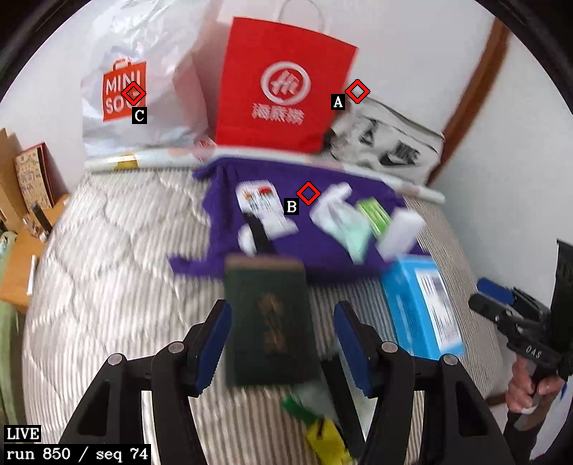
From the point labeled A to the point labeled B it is 27.4 cm.
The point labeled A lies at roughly 36.8 cm from the camera.
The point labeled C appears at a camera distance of 21.0 cm.
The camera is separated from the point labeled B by 37.4 cm.
